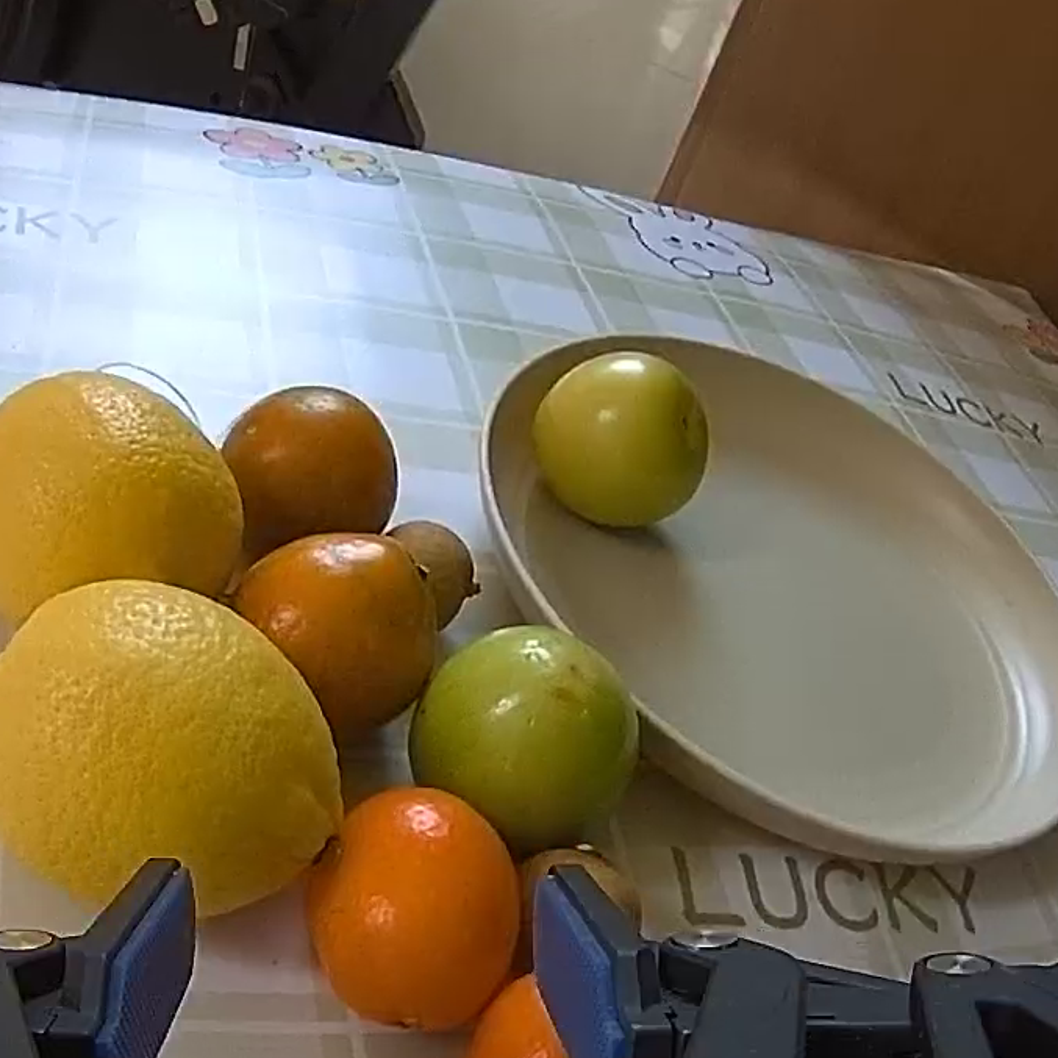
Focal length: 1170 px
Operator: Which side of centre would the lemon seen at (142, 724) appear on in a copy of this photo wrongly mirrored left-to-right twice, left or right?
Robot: left
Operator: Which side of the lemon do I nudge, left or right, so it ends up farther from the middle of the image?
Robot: right
